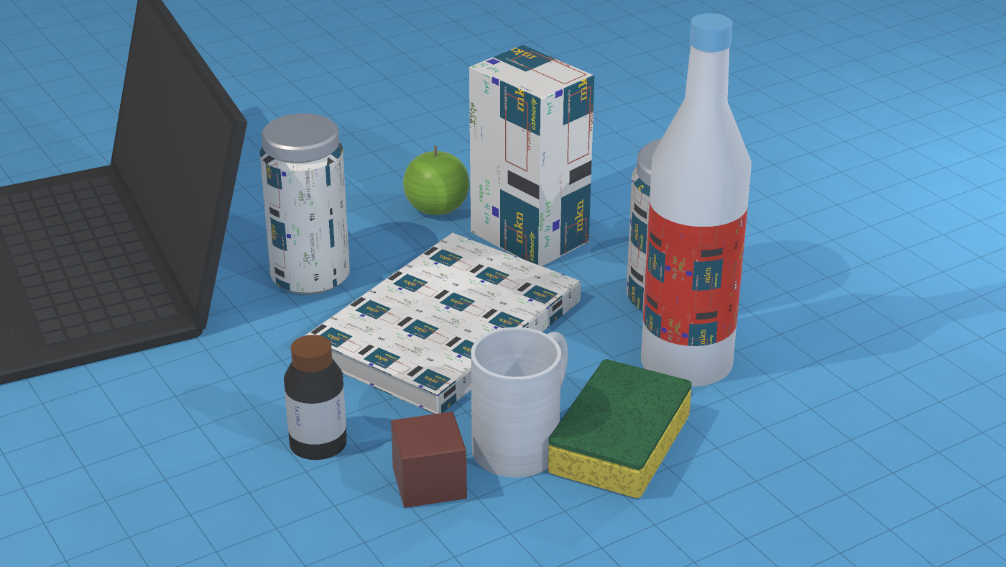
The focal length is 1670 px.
Input: distance camera the jar seen at <305, 203>
Use centimetres. Round it. Number only.
Output: 140
Input: Which one is farther, camera-wise: the surface at <412, 434> or the surface at <185, 188>?
Output: surface at <185, 188>
Input: Measure the straight-line distance from the book seen at <442, 319> to the bottle seen at <697, 221>. Use centimetres. Round it. Number only.
Output: 25
